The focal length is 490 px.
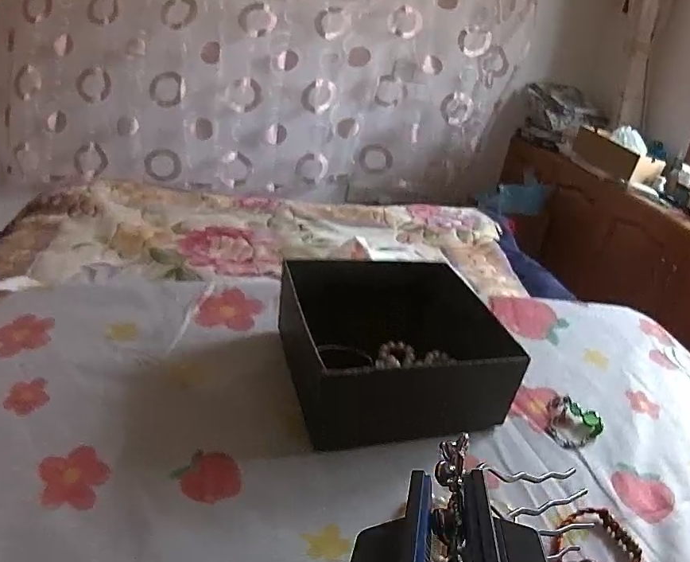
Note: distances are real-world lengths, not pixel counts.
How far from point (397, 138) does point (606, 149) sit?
0.909 metres

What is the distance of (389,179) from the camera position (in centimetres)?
222.4

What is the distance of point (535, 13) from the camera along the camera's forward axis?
195.5 centimetres

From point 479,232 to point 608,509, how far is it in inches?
47.45

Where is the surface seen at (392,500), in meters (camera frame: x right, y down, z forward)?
(0.022, 0.113, 0.236)

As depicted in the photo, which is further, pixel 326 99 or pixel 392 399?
pixel 326 99

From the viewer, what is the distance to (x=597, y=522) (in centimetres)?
22.8

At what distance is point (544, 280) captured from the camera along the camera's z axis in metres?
1.229

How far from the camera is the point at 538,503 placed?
0.240 meters

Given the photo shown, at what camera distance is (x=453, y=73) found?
203.2cm

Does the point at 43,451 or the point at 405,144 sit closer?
the point at 43,451

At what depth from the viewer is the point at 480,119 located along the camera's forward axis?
7.075 ft

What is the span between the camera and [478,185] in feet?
7.611

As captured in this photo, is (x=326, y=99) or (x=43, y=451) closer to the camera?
(x=43, y=451)

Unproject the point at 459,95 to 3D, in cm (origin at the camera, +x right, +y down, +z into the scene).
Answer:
(47.7, -86.1, 208.5)

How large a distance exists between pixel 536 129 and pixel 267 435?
7.414ft

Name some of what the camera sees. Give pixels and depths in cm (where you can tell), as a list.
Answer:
- silver beaded chain [454,539]
- black open box [398,351]
- flowered bedsheet [132,427]: 25.7 cm

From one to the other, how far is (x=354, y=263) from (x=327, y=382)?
0.133 meters
